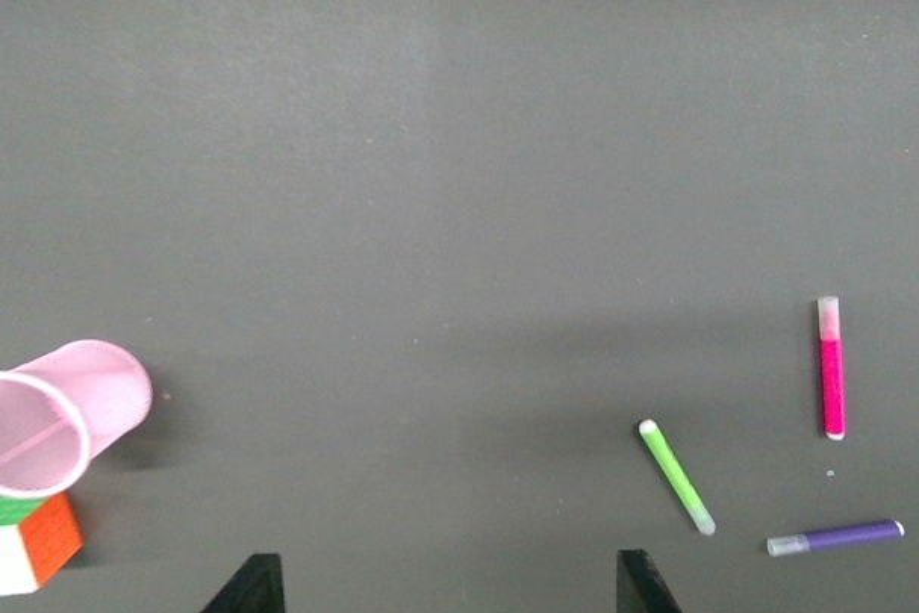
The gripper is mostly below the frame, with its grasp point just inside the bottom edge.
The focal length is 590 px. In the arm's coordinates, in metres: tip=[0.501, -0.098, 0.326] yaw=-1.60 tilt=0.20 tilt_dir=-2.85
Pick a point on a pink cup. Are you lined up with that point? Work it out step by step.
Pink cup: pixel (76, 409)
Spot straight below the gripper: (450, 337)
Offset right in the image ≈ -0.249 m
Offset up in the image ≈ -0.020 m
Image right, in the arm's axes = (cos(yaw), sin(yaw)) = (cos(-1.60), sin(-1.60)) = (-0.029, -1.000)
Image up, in the arm's axes = (-sin(yaw), cos(yaw)) = (1.000, -0.029)
Move = offset right × image right + offset up × image up = -0.249 × (-0.029, -1.000) + (-0.020) × (1.000, -0.029) = (-0.013, 0.250) m
Target = tip + move = (0.501, -0.098) + (-0.013, 0.250) = (0.488, 0.152) m
Distance to move = √((-0.013)² + 0.250²) = 0.250 m
Lined up (within 0.02 m)? 0.250 ≥ 0.02, so no
